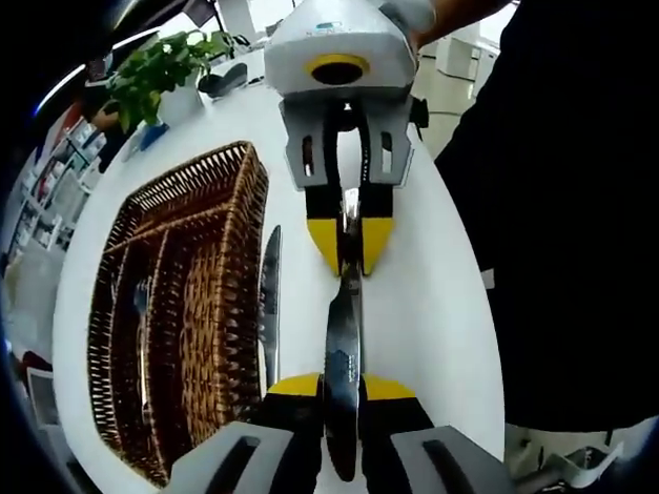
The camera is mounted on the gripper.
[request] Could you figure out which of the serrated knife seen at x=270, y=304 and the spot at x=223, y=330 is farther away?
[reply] the serrated knife seen at x=270, y=304
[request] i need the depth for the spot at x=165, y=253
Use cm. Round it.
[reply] 17 cm
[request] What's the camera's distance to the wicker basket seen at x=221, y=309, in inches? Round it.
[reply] 5 in
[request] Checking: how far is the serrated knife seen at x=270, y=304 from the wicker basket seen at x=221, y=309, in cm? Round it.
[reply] 5 cm
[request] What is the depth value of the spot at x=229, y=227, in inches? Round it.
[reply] 6 in
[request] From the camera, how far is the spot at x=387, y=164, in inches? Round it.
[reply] 5 in
